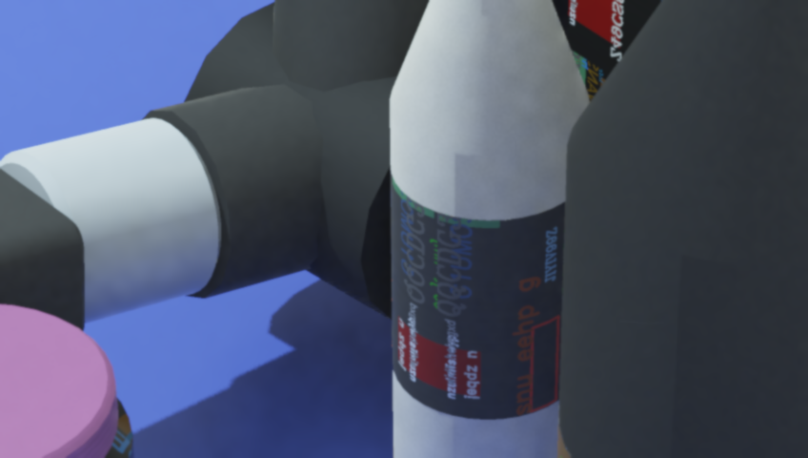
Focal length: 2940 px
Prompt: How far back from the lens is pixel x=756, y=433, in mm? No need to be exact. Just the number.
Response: 675

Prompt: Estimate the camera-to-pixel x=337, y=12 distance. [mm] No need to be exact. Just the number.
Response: 945

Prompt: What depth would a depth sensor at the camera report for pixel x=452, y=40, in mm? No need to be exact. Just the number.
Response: 855

